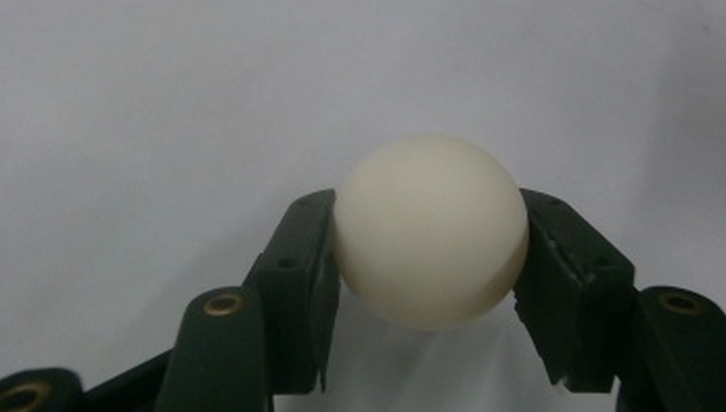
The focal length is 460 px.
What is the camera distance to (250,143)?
145mm

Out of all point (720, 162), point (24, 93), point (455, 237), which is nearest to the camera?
point (455, 237)

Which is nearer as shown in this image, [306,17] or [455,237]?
[455,237]

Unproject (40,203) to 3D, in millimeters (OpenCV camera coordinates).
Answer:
(-87, -1, 125)

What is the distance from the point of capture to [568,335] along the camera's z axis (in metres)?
0.066

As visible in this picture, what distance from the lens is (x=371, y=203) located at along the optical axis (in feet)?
0.243

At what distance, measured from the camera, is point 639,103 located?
0.180 meters

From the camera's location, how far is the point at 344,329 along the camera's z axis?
0.385ft

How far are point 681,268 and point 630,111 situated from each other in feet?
0.224

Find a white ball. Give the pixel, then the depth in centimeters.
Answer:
(429,231), 6.8 centimeters

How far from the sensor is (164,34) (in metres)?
0.165

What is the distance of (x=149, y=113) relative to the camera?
14.6 cm

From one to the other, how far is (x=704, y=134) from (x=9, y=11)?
263 mm

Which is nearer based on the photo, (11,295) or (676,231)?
(11,295)

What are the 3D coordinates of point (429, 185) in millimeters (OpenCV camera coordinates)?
(10, -3, 70)

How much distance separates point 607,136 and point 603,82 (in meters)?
0.031

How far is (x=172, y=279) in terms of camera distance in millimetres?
119

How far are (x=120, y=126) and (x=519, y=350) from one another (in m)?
0.134
